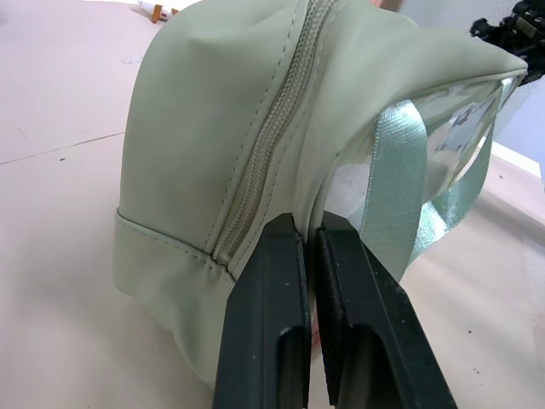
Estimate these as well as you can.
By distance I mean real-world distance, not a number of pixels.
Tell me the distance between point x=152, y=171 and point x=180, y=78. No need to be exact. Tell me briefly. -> Approximately 4 cm.
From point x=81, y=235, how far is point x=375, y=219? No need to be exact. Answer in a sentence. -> It comes to 17 cm.
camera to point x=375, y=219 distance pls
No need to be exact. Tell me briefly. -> About 11 cm from the camera.
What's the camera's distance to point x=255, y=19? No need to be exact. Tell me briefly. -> Roughly 11 cm.
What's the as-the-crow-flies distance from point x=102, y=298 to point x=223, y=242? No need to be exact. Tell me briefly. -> 9 cm or so.
